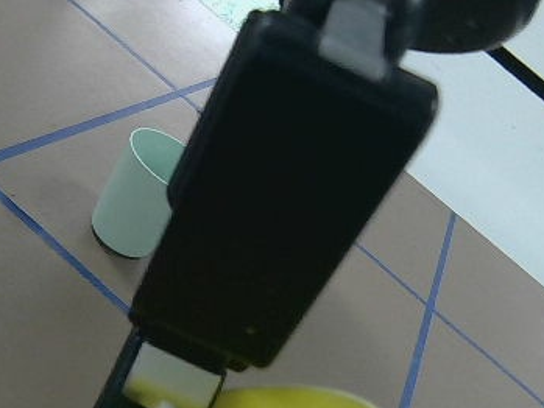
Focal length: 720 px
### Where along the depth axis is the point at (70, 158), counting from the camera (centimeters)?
Looks like 63.0 centimeters.

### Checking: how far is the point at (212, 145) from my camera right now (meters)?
Looks like 0.119 meters.

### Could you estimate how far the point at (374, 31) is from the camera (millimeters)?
It's about 123 millimeters away.

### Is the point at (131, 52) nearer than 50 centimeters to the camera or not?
no

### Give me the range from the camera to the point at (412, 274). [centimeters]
About 92.7 centimeters from the camera.

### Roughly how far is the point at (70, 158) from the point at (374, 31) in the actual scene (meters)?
Close to 0.543 meters.

